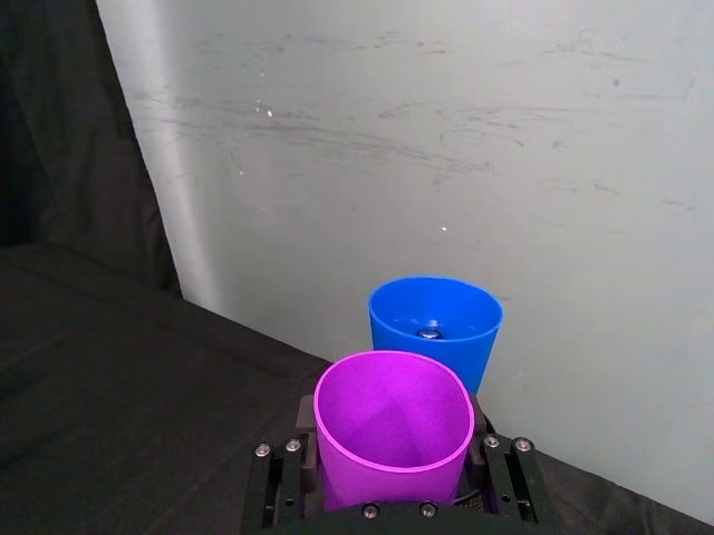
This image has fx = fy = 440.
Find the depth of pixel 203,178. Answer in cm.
89.7 cm
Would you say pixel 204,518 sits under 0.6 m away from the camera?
yes
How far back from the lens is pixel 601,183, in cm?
51.4 cm
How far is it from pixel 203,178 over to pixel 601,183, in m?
0.718 m
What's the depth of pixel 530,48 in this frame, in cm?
49.8 cm
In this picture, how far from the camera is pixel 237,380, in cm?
42.1 cm
